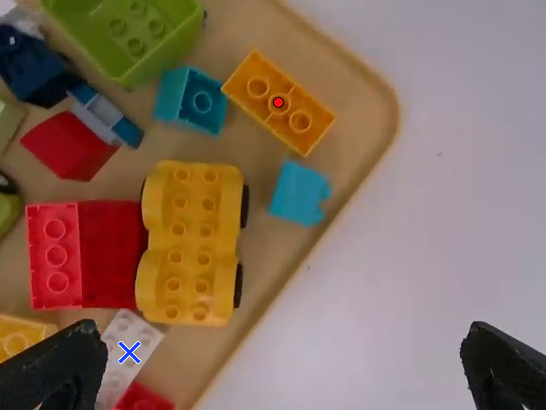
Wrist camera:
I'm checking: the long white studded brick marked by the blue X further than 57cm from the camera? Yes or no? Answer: No.
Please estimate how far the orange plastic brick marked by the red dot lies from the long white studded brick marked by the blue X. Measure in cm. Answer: ~18.0cm.
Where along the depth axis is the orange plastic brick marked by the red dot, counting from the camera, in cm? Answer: ~22.6cm.
